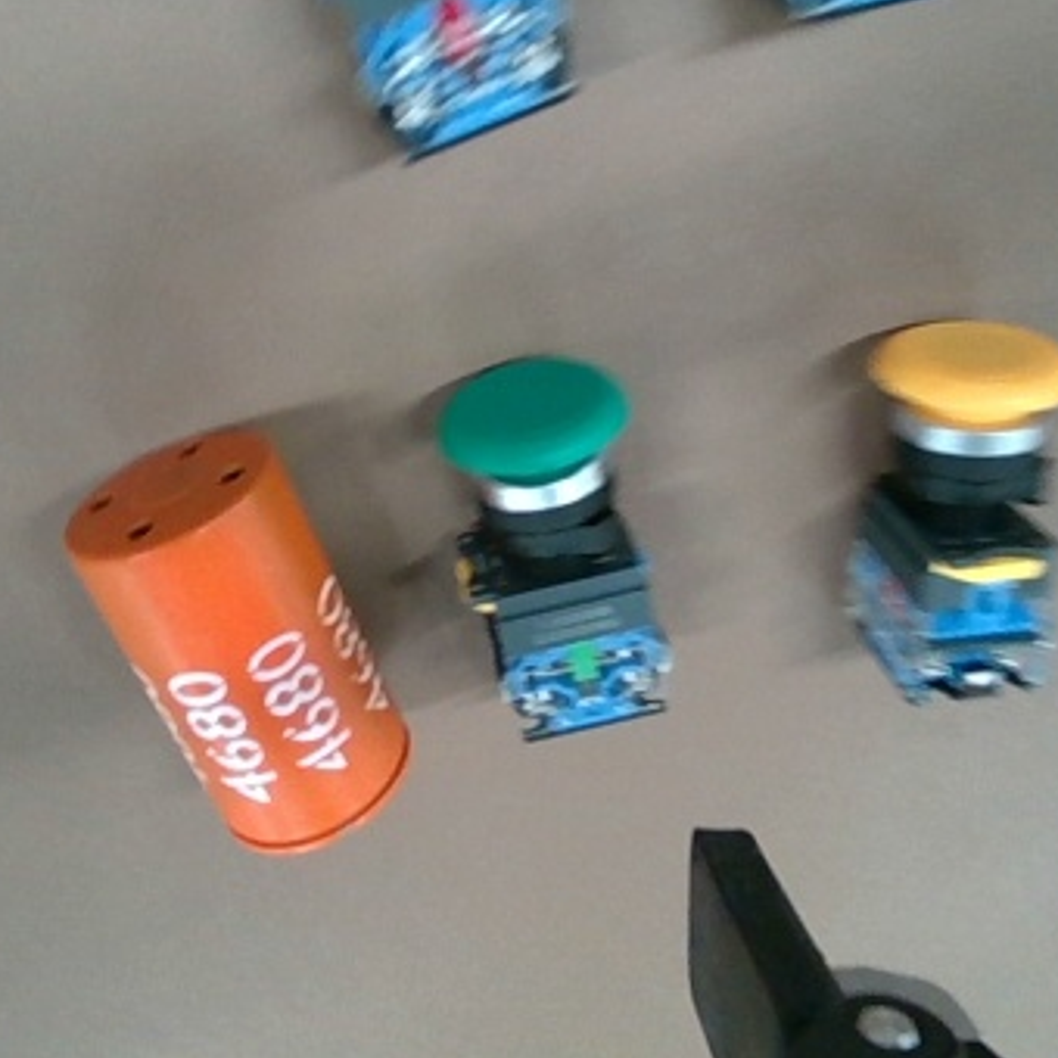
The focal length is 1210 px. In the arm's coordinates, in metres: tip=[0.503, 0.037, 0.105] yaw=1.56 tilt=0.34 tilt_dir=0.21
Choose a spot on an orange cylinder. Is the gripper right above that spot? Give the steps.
Orange cylinder: pixel (197, 555)
Where the gripper would land: (328, 480)
Offset right in the image ≈ -0.024 m
Offset up in the image ≈ 0.008 m, after correcting for the viewing angle (in raw pixels, the point is below the landing spot)
Image right, in the arm's axes = (cos(yaw), sin(yaw)) = (cos(1.56), sin(1.56)) = (0.011, 1.000)
Image up, in the arm's axes = (-sin(yaw), cos(yaw)) = (-1.000, 0.011)
Move = offset right · image right + offset up · image up = -0.024 · (0.011, 1.000) + 0.008 · (-1.000, 0.011) = (-0.008, -0.024) m
Target = tip + move = (0.503, 0.037) + (-0.008, -0.024) = (0.495, 0.013) m
Length of the move = √((-0.008)² + (-0.024)²) = 0.025 m
Lined up (within 0.02 m)? 0.025 ≥ 0.02, so no
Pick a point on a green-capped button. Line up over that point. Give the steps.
Green-capped button: pixel (527, 421)
Where the gripper would land: (328, 480)
Offset right in the image ≈ 0.040 m
Offset up in the image ≈ 0.022 m
Image right, in the arm's axes = (cos(yaw), sin(yaw)) = (cos(1.56), sin(1.56)) = (0.011, 1.000)
Image up, in the arm's axes = (-sin(yaw), cos(yaw)) = (-1.000, 0.011)
Move = offset right · image right + offset up · image up = 0.040 · (0.011, 1.000) + 0.022 · (-1.000, 0.011) = (-0.022, 0.040) m
Target = tip + move = (0.503, 0.037) + (-0.022, 0.040) = (0.481, 0.077) m
Length of the move = √((-0.022)² + 0.040²) = 0.046 m
Already lined up (within 0.02 m)? 0.046 ≥ 0.02, so no
